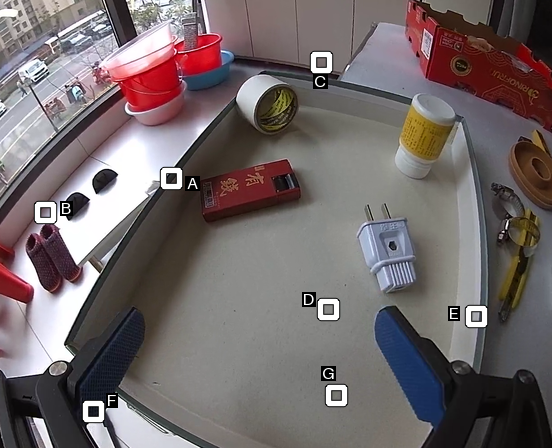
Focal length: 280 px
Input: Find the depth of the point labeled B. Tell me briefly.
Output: It's roughly 37.4 inches from the lens.
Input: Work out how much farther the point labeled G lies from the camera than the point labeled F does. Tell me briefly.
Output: 2.7 inches.
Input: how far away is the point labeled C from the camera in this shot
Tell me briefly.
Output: Somewhere near 48.6 inches.
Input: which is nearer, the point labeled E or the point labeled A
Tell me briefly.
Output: The point labeled E, by the look of it.
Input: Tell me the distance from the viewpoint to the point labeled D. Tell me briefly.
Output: It's 5.9 inches away.
